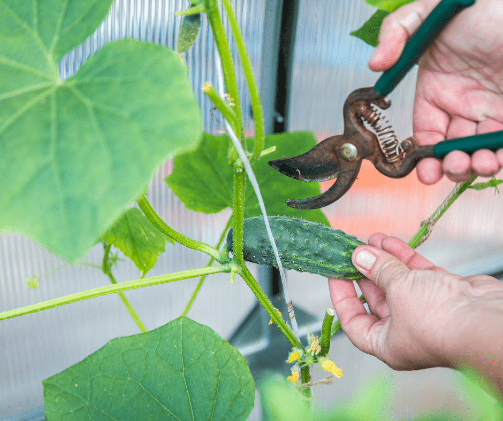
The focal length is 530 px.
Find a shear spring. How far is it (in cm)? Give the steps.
Position in the image: (382, 132)
Opposite edges: (365, 105), (398, 158)
Size in pixels = √((398 − 365)² + (158 − 105)²) = 62 px
Physical size ≈ 4.3 cm
Distance from the camera = focal length × physical size ÷ size in pixels = 530 × 4.3 ÷ 62 = 36.8 cm
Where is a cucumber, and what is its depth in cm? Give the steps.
Position in the image: (299, 246)
Opposite edges: (229, 231), (363, 276)
Size in pixels = √((363 − 229)² + (276 − 231)²) = 141 px
Physical size ≈ 9.9 cm
Distance from the camera = focal length × physical size ÷ size in pixels = 530 × 9.9 ÷ 141 = 37.2 cm
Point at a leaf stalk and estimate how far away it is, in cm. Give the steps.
Position in the image: (176, 233)
Opposite edges: (136, 202), (223, 263)
Size in pixels = √((223 − 136)² + (263 − 202)²) = 106 px
Physical size ≈ 6.7 cm
Distance from the camera = focal length × physical size ÷ size in pixels = 530 × 6.7 ÷ 106 = 33.5 cm
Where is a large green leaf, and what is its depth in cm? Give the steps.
Position in the image: (216, 178)
Opposite edges: (167, 178), (318, 184)
Size in pixels = √((318 − 167)² + (184 − 178)²) = 151 px
Physical size ≈ 12.9 cm
Distance from the camera = focal length × physical size ÷ size in pixels = 530 × 12.9 ÷ 151 = 45.3 cm
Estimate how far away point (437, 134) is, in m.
0.426
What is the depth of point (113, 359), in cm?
36.4
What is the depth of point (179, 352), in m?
0.367
